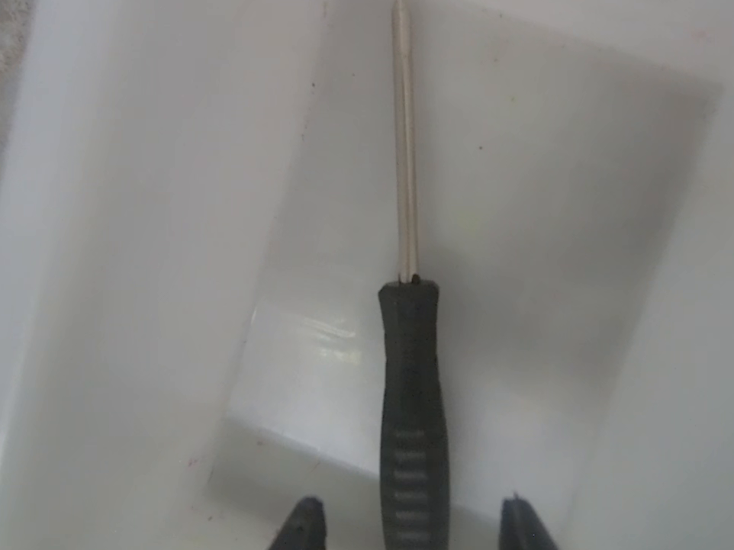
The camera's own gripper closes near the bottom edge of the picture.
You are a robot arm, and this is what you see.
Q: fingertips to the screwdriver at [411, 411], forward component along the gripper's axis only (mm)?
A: 39
